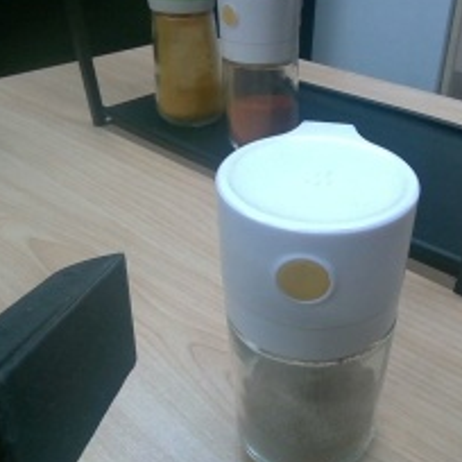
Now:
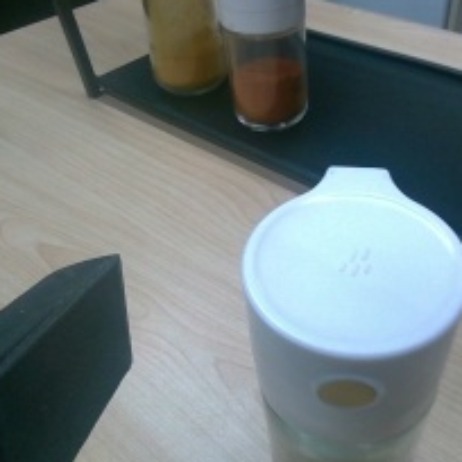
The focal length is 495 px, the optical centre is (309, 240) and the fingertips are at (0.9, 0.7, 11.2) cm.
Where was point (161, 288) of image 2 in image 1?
[144, 281]
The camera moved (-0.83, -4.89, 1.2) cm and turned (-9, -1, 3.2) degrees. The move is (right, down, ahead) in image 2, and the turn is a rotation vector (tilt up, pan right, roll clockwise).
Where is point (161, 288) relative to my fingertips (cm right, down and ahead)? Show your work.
In image 1: (144, 281)
Lens distortion: small
Corrected for the turn = (144, 281) rotated by (9, 1, -3.2) degrees = (154, 212)
Parallax in y = 212 - 288 = -76 px
Pixels from centre = 212 - 240 = -28 px
Depth = (focal length × move down - pixels from centre × move ahead) / parallax = (495 × (-4.89) - (-28) × 1.2) / (-76) = (-2420.55 - (-33.6)) / (-76) = -2386.95 / (-76) = 31.4 cm
Right of the camera = (x - centre x) × depth / focal length = (161 - 309) × 31.4 / 495 = -9.4 cm
Down from the camera = (y - centre y) × depth / focal length = (288 - 240) × 31.4 / 495 = 3.0 cm
Offset = (right, down, depth) - fingertips = (-9.4, 3.0, 31.4) - (0.9, 0.7, 11.2) = (-10.3, 2.3, 20.2) cm
Is that point where the fingertips would close? no
